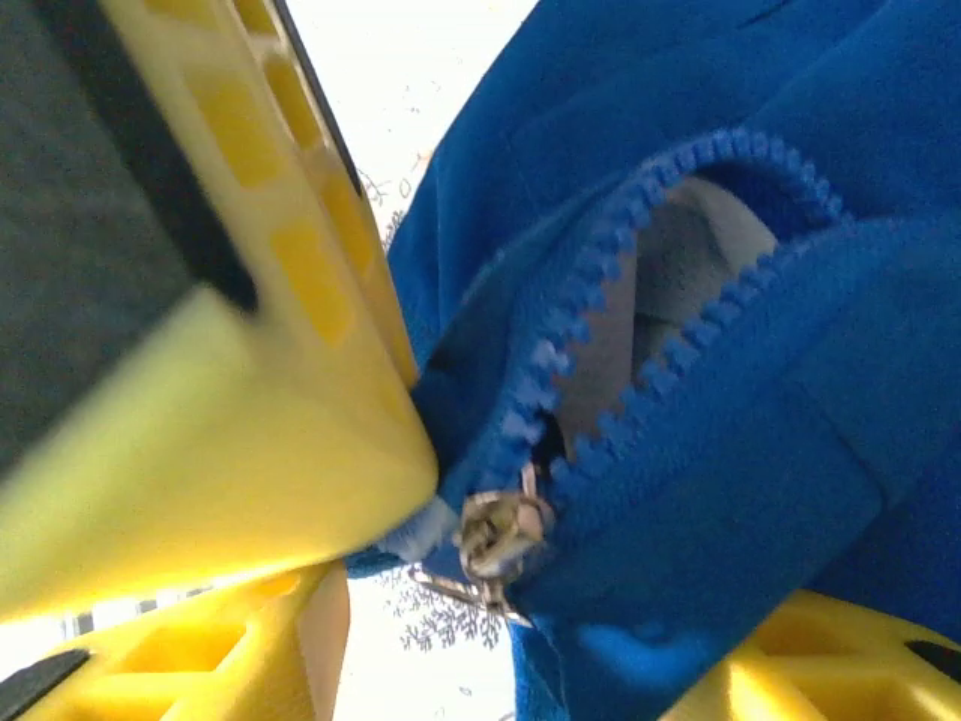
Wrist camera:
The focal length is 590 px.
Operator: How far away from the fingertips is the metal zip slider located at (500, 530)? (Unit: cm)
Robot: 3.8cm.
